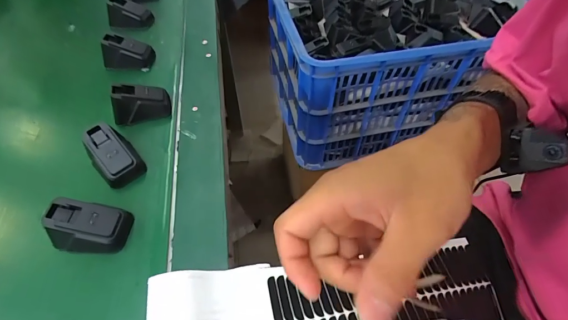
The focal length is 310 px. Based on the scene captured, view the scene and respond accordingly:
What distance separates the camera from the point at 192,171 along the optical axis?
0.35 metres

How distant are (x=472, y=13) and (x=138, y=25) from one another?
2.150 ft

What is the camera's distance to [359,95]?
23.22 inches

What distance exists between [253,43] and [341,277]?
131.8cm

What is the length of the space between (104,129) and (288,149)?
2.203ft

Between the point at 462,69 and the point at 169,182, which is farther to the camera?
the point at 462,69

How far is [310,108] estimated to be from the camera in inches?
23.11

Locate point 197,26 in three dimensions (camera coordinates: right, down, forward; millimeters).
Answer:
(-137, -210, 486)

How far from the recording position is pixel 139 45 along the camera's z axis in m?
0.45

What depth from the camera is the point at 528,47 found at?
11.31 inches

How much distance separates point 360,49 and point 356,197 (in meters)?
0.47

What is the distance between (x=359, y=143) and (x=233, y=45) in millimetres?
860

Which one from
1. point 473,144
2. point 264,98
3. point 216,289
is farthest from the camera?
point 264,98

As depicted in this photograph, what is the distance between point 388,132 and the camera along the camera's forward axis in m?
0.69

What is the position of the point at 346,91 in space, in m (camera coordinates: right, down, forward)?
(0.113, -0.124, 0.575)

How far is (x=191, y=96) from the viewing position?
1.330ft

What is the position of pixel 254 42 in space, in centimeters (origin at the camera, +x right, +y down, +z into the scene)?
(-13.0, -51.5, 135.8)

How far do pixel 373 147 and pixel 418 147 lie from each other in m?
0.56

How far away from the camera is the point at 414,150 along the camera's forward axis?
0.18 meters

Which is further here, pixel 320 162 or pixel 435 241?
pixel 320 162

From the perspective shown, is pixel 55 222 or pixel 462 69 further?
pixel 462 69

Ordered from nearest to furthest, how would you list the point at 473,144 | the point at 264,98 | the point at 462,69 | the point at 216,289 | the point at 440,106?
the point at 473,144 → the point at 216,289 → the point at 462,69 → the point at 440,106 → the point at 264,98

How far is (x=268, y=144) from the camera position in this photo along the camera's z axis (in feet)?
4.16
